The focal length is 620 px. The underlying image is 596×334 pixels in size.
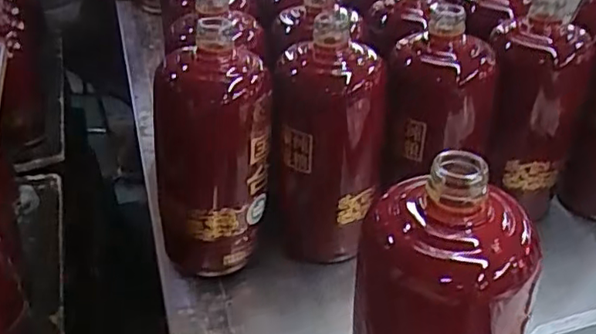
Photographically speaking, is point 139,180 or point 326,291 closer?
point 326,291

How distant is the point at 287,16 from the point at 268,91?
12.0 cm

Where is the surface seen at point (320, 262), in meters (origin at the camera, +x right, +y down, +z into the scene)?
(0.018, 0.078, 0.504)

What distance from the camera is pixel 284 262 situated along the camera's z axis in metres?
0.507

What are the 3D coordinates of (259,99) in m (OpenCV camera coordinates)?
(-0.027, -0.047, 0.428)

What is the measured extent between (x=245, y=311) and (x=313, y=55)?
198 mm

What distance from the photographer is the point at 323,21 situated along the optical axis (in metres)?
0.444

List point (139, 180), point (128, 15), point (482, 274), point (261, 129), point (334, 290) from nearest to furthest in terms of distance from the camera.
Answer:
point (482, 274) < point (261, 129) < point (334, 290) < point (128, 15) < point (139, 180)

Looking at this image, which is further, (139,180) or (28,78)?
(139,180)

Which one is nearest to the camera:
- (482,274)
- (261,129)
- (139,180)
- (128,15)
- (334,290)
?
(482,274)

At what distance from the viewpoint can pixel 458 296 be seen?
0.273m

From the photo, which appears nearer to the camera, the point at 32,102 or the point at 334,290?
the point at 334,290

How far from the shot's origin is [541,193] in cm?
55.2

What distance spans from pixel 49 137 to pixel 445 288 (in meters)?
0.896

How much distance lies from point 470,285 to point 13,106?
0.947m

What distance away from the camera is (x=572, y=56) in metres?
0.481

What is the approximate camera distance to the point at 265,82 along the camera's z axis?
43.1cm

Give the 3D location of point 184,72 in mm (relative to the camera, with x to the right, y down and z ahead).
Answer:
(-77, -64, 421)

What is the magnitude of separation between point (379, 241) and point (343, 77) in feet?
0.560

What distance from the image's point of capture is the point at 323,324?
444 millimetres

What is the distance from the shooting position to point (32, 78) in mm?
1020

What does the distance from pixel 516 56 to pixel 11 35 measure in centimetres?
76.2

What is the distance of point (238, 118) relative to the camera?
1.469 feet
